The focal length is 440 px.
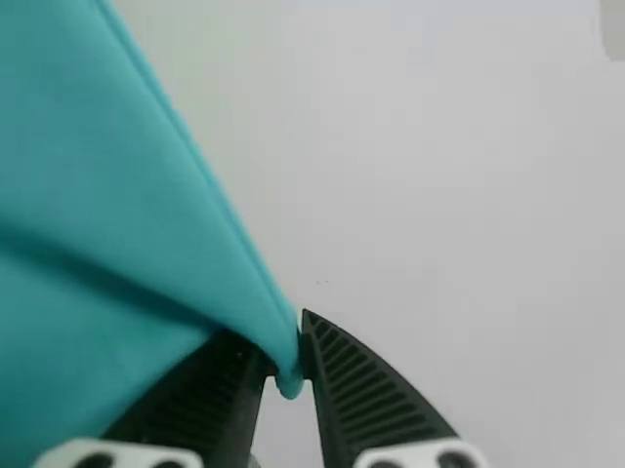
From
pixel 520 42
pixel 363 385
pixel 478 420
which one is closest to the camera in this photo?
pixel 363 385

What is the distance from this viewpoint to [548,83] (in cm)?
24.7

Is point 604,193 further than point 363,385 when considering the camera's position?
Yes

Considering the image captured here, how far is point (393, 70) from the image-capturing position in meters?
0.25

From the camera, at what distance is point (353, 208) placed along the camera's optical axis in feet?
0.93

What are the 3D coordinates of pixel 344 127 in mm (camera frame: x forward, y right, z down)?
(263, 13, -64)

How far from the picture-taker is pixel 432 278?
0.983 ft

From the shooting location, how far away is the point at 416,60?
245 mm

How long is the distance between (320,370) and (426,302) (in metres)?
0.22

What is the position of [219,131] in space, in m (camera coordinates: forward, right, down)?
(0.269, -0.063, -0.063)

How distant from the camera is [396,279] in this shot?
30.3 centimetres

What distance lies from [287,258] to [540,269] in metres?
0.17

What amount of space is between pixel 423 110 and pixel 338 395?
0.20 meters

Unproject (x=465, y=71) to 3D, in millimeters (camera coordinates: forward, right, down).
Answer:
(246, 80, -91)

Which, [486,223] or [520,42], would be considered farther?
[486,223]

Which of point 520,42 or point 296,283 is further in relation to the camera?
point 296,283

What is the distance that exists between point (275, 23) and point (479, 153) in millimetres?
138

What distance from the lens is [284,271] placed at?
1.012 feet

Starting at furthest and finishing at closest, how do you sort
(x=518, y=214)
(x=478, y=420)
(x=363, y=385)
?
(x=478, y=420) → (x=518, y=214) → (x=363, y=385)

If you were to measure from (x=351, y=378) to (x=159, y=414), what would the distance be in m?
0.04

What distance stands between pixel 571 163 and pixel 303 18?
17.6 cm

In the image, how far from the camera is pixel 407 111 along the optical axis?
0.842 ft

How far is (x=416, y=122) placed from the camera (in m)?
0.26
